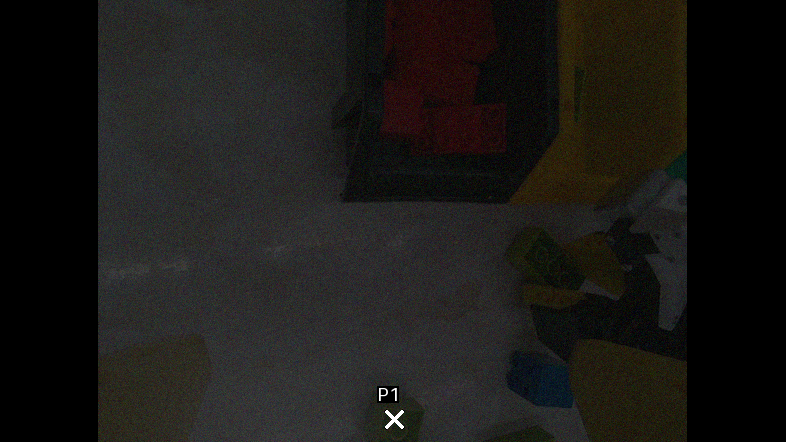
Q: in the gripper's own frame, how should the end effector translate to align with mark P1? 4 mm right, then 149 mm down.
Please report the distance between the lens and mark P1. 238 mm.
